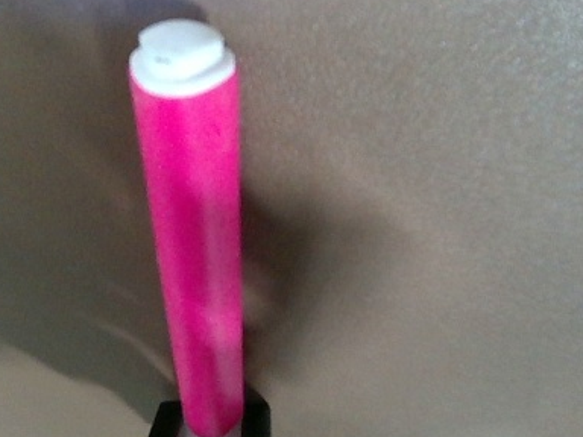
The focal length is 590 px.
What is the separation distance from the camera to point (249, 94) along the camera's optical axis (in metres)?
0.094

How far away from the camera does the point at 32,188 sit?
10.7 cm

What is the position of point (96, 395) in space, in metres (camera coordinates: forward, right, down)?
(0.151, -0.052, 0.047)

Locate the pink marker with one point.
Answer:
[193,266]

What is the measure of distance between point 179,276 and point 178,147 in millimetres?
26

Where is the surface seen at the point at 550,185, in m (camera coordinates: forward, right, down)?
(0.104, 0.044, -0.005)

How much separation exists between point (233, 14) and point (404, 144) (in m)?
0.035

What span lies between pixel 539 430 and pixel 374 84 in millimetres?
108

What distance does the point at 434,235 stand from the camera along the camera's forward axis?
4.39 inches

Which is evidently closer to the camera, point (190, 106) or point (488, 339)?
point (190, 106)

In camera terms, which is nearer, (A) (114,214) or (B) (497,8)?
(B) (497,8)

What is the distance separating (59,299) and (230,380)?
0.138 ft

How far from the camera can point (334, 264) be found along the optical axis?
0.385ft

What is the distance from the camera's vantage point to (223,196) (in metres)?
0.086

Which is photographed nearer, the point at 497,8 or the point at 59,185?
the point at 497,8

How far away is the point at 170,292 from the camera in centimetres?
10.0

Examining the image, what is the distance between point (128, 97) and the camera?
3.73 inches

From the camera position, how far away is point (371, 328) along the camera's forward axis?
0.129m
